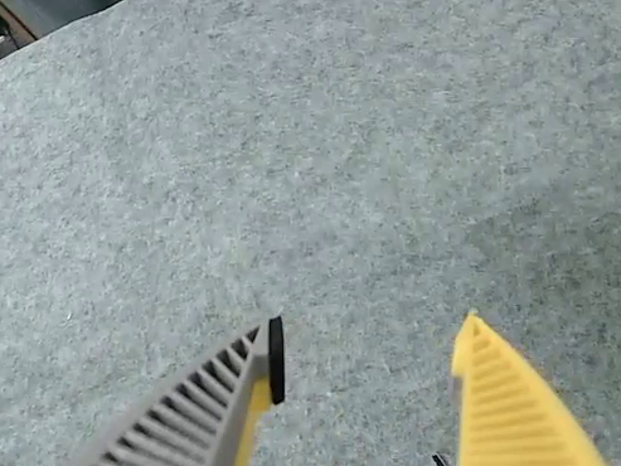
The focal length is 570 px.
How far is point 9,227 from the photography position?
38.0 centimetres

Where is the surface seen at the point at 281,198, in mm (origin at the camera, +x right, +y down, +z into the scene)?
(-17, -21, 340)

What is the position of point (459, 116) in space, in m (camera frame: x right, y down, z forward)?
(0.085, -0.067, 0.333)

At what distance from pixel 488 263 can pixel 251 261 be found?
0.425 ft

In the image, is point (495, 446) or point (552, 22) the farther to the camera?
point (552, 22)

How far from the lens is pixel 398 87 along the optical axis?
13.79 inches

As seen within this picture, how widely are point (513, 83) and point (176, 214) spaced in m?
0.21

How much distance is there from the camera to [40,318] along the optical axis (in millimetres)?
347

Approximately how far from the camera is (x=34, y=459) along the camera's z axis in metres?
0.31

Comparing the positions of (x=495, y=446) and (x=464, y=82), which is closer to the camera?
(x=495, y=446)

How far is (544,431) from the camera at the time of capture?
9.5 cm

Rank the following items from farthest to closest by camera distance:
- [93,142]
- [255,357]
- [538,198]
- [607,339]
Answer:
1. [93,142]
2. [538,198]
3. [607,339]
4. [255,357]

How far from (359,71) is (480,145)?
0.09 metres

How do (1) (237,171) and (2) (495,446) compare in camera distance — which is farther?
(1) (237,171)

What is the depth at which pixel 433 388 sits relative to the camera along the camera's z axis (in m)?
0.28

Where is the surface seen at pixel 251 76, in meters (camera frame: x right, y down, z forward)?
(-0.039, -0.104, 0.381)

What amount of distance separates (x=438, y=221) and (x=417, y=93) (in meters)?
0.08

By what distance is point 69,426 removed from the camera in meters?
0.32

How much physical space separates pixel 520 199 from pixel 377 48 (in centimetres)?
13.5

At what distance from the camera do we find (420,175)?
32.4cm

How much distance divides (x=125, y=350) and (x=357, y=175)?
16.7 cm

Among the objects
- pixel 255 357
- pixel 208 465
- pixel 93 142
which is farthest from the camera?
pixel 93 142

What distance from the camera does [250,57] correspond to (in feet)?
1.27
